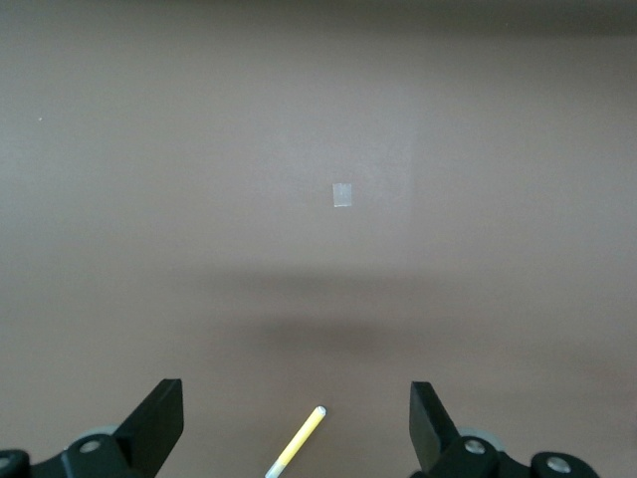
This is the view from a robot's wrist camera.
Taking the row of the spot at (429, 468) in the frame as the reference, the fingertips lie above it.
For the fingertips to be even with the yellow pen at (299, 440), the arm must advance 35 centimeters.
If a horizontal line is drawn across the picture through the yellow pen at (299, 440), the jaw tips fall above it.
